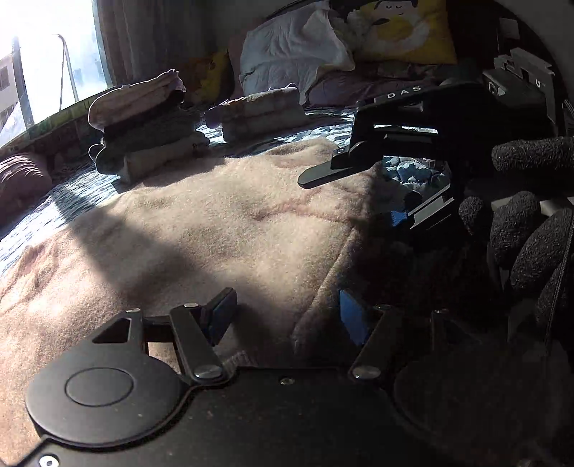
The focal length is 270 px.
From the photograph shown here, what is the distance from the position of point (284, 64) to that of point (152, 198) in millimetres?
799

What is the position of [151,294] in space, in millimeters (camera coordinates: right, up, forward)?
(-102, -47, 179)

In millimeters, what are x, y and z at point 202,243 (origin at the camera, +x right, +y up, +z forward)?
(-74, -10, 223)

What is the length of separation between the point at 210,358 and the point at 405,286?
0.137 m

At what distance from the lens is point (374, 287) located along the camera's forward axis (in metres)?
0.162

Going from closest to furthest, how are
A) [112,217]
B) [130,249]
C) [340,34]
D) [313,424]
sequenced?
1. [313,424]
2. [130,249]
3. [112,217]
4. [340,34]

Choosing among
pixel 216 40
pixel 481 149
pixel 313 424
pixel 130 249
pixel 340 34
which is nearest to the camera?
pixel 313 424

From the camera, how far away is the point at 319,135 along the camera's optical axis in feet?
1.497

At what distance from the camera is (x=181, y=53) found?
1517mm

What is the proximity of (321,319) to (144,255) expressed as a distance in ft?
0.570

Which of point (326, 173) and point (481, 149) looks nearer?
point (481, 149)

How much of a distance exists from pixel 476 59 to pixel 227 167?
32.93 inches

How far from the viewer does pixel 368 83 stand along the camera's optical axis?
683 millimetres

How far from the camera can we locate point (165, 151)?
48.7cm

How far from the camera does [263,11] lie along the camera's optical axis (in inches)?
47.50

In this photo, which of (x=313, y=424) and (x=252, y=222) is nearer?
(x=313, y=424)

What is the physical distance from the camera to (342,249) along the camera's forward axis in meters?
0.176

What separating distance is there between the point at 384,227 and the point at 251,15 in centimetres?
176.8

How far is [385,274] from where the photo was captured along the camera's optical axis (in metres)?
0.170

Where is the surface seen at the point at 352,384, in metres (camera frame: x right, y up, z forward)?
(0.016, -0.037, 0.056)

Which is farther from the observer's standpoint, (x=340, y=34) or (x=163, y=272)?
(x=340, y=34)

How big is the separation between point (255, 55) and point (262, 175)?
909 millimetres

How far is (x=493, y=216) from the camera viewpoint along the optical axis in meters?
0.106
